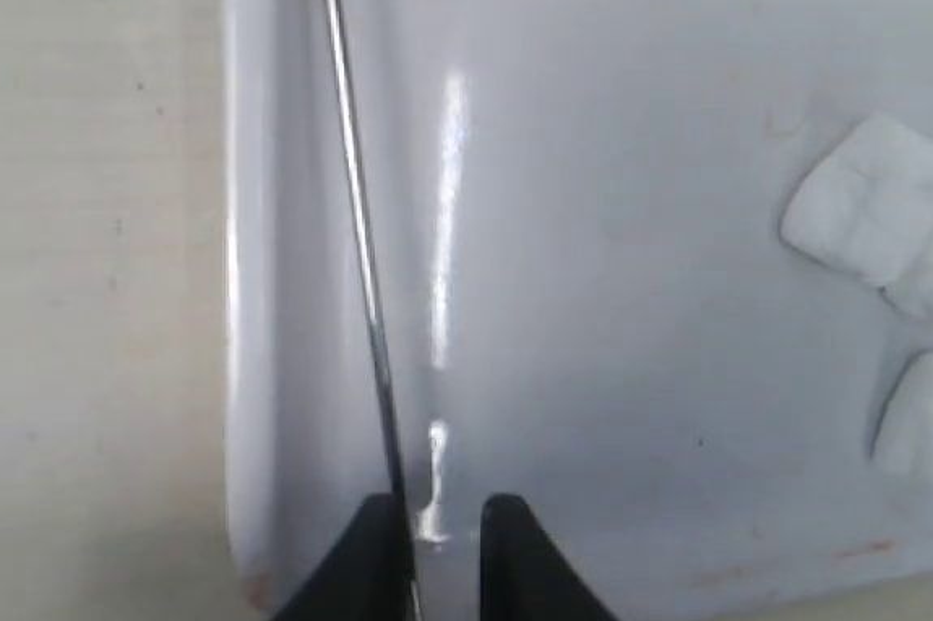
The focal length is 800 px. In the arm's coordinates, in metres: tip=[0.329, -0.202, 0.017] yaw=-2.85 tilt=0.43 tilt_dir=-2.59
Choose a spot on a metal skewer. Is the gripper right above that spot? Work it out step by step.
Metal skewer: at (338, 41)
Going straight down, the gripper lands at: (402, 498)
Gap right in the picture: about -0.009 m
Gap up in the picture: about 0.074 m
Picture right, in the arm's axes = (cos(yaw), sin(yaw)) = (cos(-2.85), sin(-2.85)) = (-0.958, -0.287)
Picture up, in the arm's axes = (-sin(yaw), cos(yaw)) = (0.287, -0.958)
Move = gap right * picture right + gap up * picture up = -0.009 * (-0.958, -0.287) + 0.074 * (0.287, -0.958) = (0.030, -0.068) m
Target = tip + move = (0.329, -0.202) + (0.030, -0.068) = (0.359, -0.270) m
Distance to move = sqrt(0.030^2 + (-0.068)^2) = 0.074 m
Lined up (within 0.02 m)? 0.074 >= 0.02, so no
